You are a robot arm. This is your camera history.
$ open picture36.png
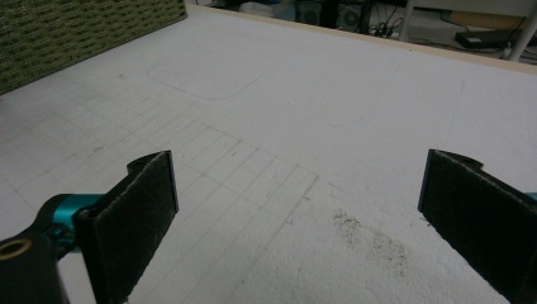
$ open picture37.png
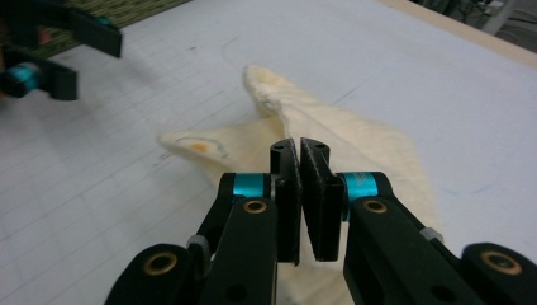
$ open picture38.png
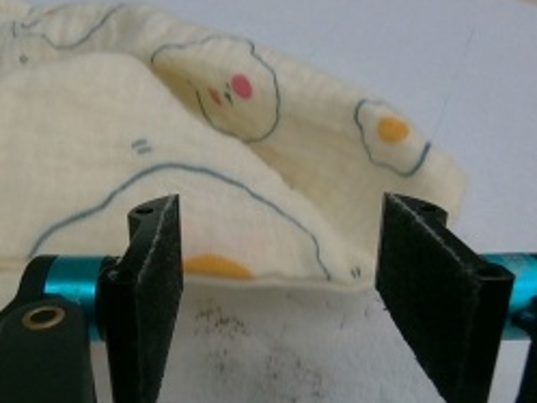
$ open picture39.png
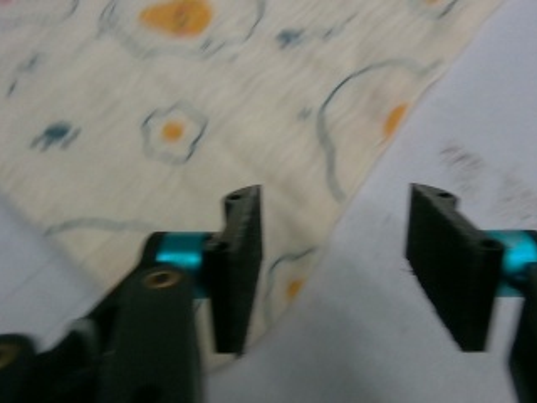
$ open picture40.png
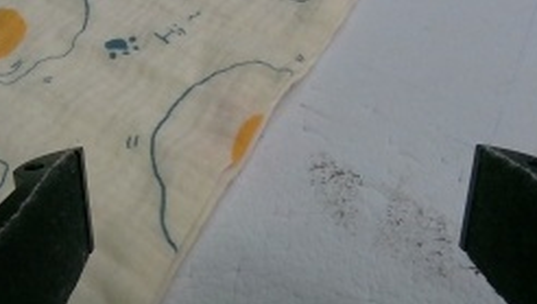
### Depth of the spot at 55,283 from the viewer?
Approximately 81 mm

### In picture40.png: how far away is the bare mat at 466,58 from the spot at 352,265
Approximately 108 mm

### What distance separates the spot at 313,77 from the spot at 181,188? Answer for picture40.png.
Approximately 71 mm

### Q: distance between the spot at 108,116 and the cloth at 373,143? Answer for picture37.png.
Approximately 232 mm

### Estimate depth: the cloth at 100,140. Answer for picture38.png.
Approximately 167 mm

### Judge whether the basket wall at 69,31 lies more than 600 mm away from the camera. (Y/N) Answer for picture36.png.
N

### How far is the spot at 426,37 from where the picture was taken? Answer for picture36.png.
Approximately 1942 mm

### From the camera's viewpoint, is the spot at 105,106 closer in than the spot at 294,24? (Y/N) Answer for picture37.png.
Y

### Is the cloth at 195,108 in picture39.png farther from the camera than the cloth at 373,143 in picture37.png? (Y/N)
N

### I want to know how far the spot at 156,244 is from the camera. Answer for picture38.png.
Approximately 82 mm

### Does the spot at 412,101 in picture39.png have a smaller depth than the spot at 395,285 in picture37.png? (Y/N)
N

